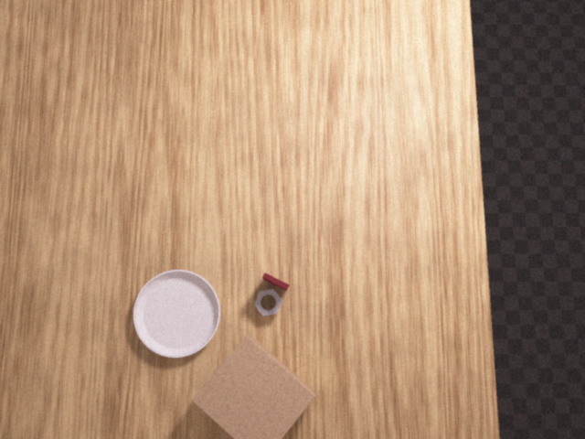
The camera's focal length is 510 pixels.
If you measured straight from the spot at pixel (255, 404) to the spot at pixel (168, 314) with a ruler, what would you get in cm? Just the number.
19.7

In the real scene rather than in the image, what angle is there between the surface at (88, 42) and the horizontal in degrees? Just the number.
0

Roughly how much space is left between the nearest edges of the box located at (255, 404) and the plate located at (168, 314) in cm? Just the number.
3.7

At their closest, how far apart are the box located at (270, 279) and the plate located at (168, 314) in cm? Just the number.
7.6

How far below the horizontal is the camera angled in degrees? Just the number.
80

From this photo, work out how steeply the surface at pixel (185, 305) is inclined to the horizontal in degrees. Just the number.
0

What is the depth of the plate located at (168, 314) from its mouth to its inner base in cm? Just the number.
1.4

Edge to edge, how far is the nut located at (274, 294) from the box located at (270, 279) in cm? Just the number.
0.6

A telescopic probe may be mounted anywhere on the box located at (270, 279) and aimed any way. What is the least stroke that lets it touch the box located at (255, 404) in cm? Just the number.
8.5

